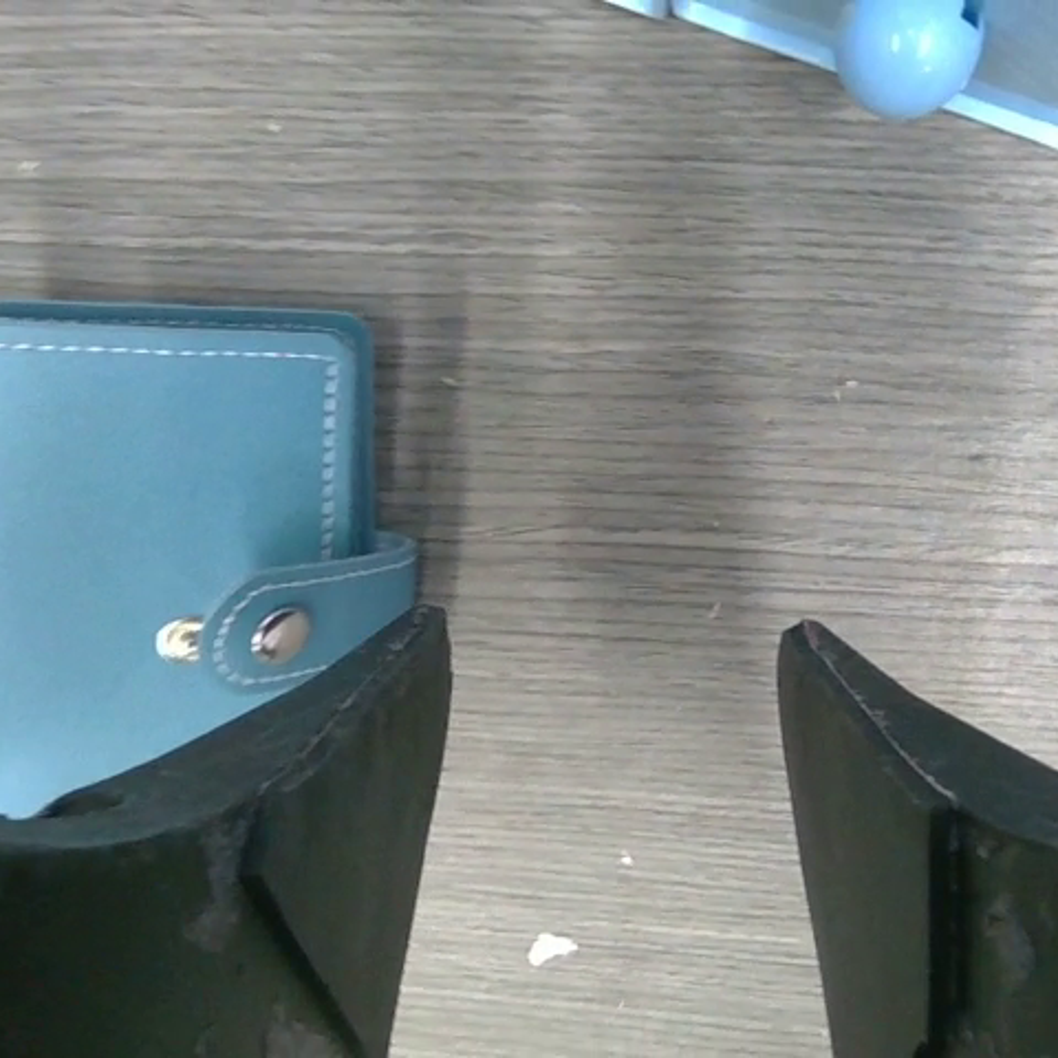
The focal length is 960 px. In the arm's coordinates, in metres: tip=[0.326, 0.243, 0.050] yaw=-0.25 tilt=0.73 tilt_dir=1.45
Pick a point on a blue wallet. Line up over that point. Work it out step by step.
Blue wallet: pixel (122, 560)
Where the gripper would land: (636, 591)
Offset right in the image ~ -0.075 m
Offset up in the image ~ 0.012 m
Image right, in the arm's axes = (cos(yaw), sin(yaw)) = (cos(-0.25), sin(-0.25)) = (0.969, -0.247)
Image up, in the arm's axes = (-sin(yaw), cos(yaw)) = (0.247, 0.969)
Move = offset right * image right + offset up * image up = -0.075 * (0.969, -0.247) + 0.012 * (0.247, 0.969) = (-0.070, 0.030) m
New position = tip + move = (0.326, 0.243) + (-0.070, 0.030) = (0.256, 0.273) m
Distance to move = sqrt((-0.070)**2 + 0.030**2) = 0.076 m
Lined up before moving (within 0.02 m)? 0.076 >= 0.02, so no
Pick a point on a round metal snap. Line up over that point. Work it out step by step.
Round metal snap: pixel (285, 629)
Where the gripper would land: (636, 591)
Offset right in the image ~ -0.052 m
Offset up in the image ~ 0.001 m
Image right, in the arm's axes = (cos(yaw), sin(yaw)) = (cos(-0.25), sin(-0.25)) = (0.969, -0.247)
Image up, in the arm's axes = (-sin(yaw), cos(yaw)) = (0.247, 0.969)
Move = offset right * image right + offset up * image up = -0.052 * (0.969, -0.247) + 0.001 * (0.247, 0.969) = (-0.050, 0.014) m
New position = tip + move = (0.326, 0.243) + (-0.050, 0.014) = (0.276, 0.257) m
Distance to move = sqrt((-0.050)**2 + 0.014**2) = 0.052 m
Lined up before moving (within 0.02 m)? 0.052 >= 0.02, so no
